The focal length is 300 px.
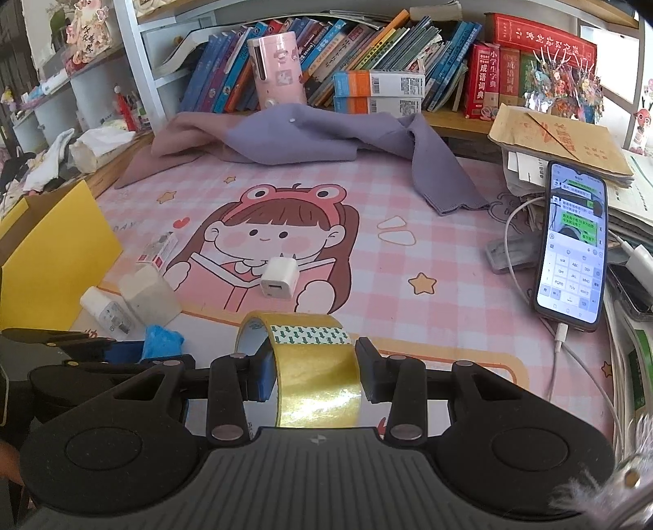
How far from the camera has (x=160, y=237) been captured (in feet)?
1.119

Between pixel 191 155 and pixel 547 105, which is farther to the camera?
pixel 191 155

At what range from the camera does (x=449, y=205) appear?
330mm

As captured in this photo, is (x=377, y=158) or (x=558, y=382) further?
(x=377, y=158)

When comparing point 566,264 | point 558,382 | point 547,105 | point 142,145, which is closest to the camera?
point 558,382

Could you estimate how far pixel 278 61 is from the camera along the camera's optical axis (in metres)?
0.408

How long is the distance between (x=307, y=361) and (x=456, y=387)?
59 mm

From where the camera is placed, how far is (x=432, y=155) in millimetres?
363

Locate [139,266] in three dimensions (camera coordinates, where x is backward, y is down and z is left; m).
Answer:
(-0.332, -0.006, 0.218)

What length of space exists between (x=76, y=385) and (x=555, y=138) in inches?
18.79

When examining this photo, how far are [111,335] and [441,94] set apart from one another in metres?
0.592

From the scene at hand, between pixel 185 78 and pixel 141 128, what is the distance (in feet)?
0.620

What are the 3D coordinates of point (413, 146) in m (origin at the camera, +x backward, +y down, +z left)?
(-0.390, -0.177, -0.138)

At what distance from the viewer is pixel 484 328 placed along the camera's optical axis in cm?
22.2

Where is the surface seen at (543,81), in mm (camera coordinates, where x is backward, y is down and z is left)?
(-297, -292, -350)

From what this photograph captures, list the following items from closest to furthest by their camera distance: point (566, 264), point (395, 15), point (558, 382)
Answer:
point (558, 382) < point (566, 264) < point (395, 15)

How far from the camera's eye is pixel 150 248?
1.073ft

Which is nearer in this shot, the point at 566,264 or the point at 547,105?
the point at 566,264

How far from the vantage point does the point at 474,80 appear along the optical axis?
0.390 metres

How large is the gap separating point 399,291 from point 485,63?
43.9 cm

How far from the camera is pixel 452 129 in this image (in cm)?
41.7

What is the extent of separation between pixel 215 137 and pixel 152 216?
0.182 meters

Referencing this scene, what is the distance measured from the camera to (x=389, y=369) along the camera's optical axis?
0.315 ft
